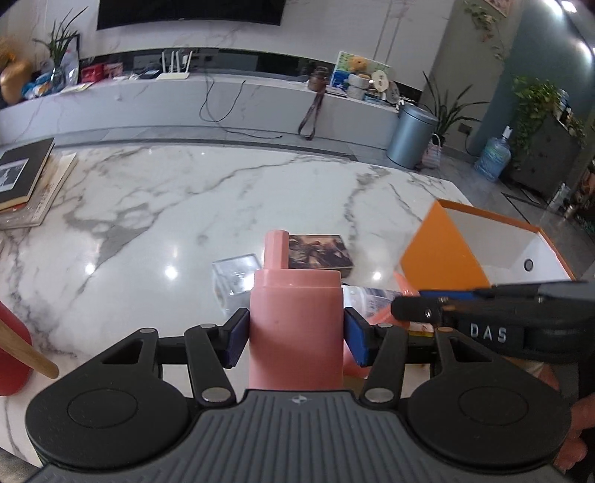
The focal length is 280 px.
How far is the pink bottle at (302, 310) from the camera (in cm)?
13.5
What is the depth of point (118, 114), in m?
1.32
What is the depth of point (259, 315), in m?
0.13
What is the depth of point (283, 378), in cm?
12.1
